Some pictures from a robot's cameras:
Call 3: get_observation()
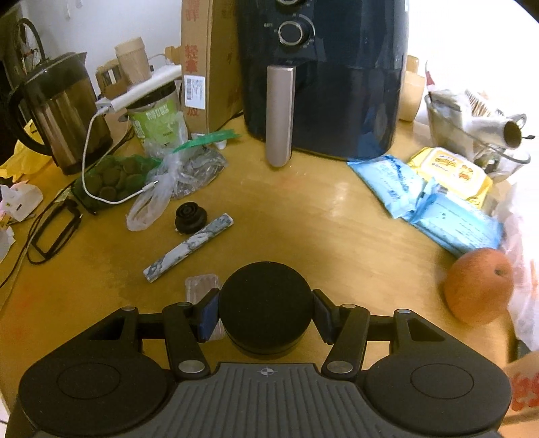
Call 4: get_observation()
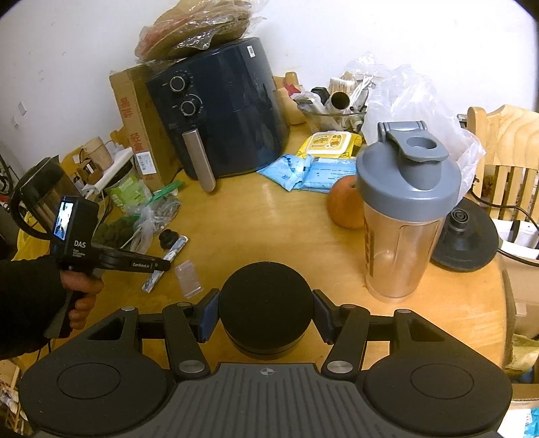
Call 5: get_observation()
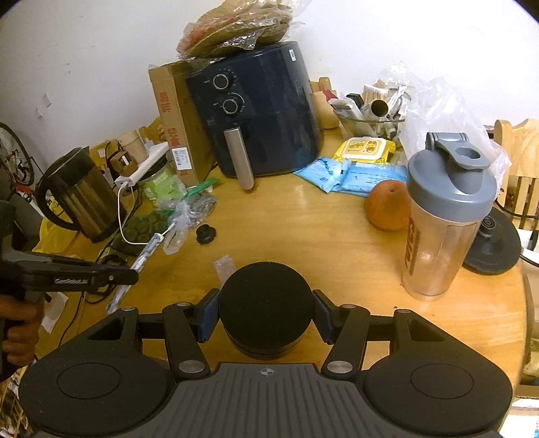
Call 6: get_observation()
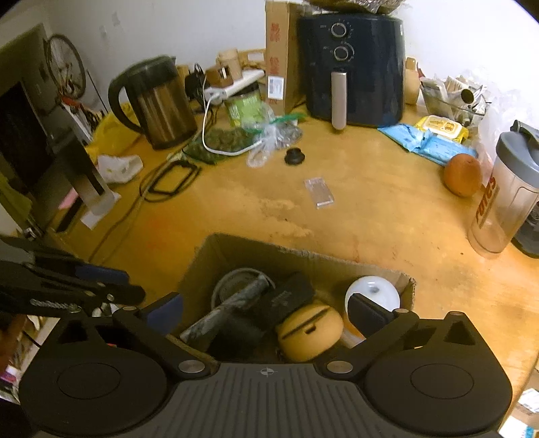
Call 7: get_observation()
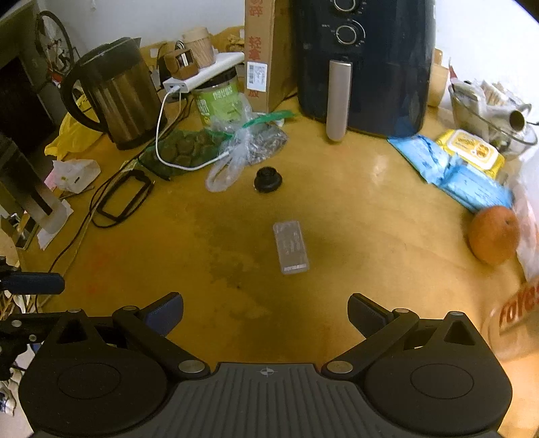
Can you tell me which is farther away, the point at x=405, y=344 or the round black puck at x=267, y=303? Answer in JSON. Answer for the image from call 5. {"estimate": "round black puck at x=267, y=303"}
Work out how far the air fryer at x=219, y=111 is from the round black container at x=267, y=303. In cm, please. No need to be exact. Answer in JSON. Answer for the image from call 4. {"estimate_cm": 43}
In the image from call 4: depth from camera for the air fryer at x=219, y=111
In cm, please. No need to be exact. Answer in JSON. {"estimate_cm": 44}
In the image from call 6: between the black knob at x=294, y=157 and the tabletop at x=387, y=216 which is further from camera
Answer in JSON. {"estimate": "black knob"}
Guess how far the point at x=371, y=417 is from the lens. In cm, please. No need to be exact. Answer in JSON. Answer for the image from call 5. {"estimate_cm": 4}
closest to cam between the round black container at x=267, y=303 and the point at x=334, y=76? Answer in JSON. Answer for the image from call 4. {"estimate": "round black container at x=267, y=303"}
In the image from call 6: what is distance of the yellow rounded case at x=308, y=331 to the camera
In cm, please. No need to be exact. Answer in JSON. {"estimate_cm": 23}
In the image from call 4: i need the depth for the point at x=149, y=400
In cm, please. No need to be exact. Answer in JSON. {"estimate_cm": 4}
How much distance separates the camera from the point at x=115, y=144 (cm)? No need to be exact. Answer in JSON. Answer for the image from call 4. {"estimate_cm": 81}
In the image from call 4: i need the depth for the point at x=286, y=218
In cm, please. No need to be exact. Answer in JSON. {"estimate_cm": 43}
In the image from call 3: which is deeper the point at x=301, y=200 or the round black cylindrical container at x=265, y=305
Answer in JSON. {"estimate": "point at x=301, y=200"}
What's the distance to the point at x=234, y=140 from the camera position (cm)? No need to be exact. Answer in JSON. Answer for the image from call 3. {"estimate_cm": 42}
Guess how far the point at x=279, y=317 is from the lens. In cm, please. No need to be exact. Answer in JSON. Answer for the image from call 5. {"estimate_cm": 12}
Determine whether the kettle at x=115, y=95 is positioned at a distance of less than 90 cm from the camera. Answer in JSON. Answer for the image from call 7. {"estimate": true}
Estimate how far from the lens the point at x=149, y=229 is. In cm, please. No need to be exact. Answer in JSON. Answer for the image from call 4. {"estimate_cm": 50}
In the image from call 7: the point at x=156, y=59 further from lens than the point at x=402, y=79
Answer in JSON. {"estimate": true}
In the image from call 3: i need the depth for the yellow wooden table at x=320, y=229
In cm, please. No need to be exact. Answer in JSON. {"estimate_cm": 29}
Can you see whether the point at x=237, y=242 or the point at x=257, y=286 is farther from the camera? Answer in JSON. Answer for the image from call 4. {"estimate": "point at x=237, y=242"}
